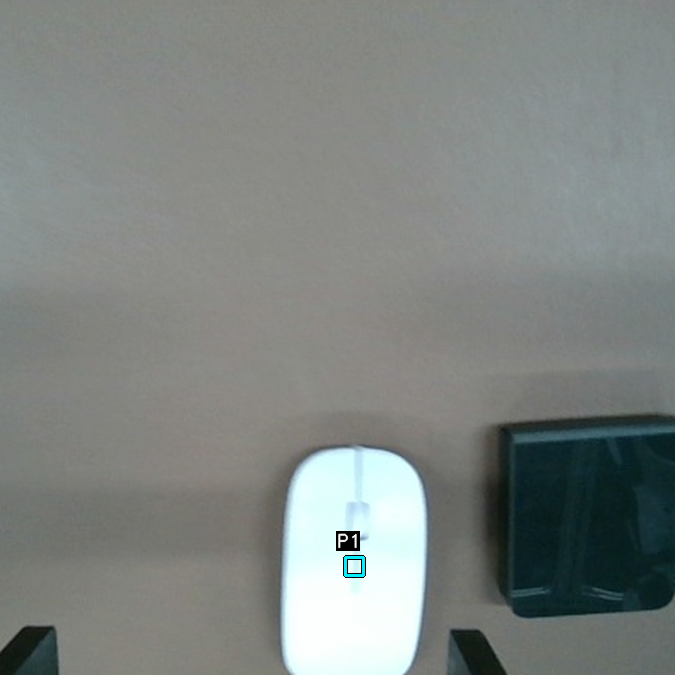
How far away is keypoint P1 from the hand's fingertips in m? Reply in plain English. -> Straight-line range from the fingertips to keypoint P1: 0.108 metres.
